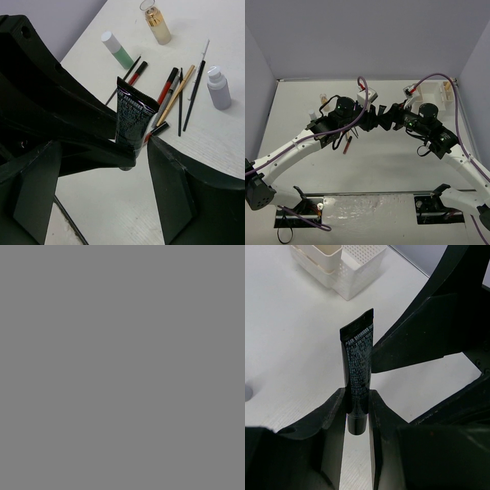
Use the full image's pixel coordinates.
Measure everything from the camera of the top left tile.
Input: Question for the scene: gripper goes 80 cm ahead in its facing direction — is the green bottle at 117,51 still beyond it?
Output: No.
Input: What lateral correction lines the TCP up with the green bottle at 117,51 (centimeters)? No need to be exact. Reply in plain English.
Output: Lining my fingers up with the green bottle at 117,51 takes a sideways move of 3 cm right.
